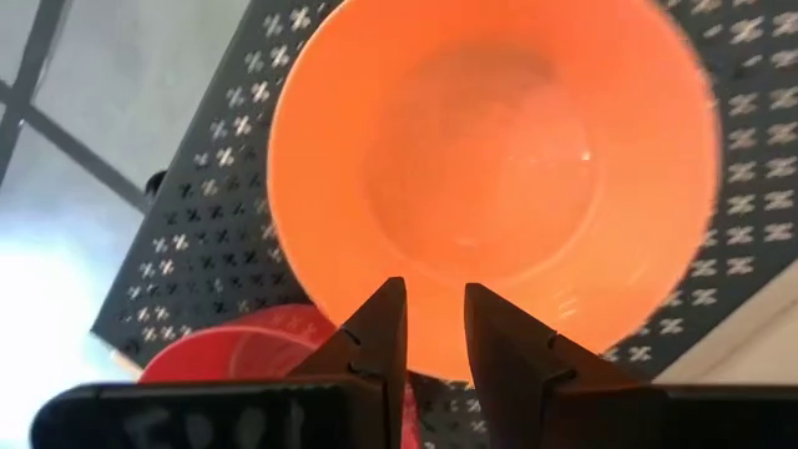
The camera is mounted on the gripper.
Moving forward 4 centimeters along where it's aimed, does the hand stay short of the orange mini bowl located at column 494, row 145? Yes
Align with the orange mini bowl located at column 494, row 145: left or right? Confirmed: right.
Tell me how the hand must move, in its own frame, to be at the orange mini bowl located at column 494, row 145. Go 2.4 centimeters to the right, 3.3 centimeters up and 5.5 centimeters forward.
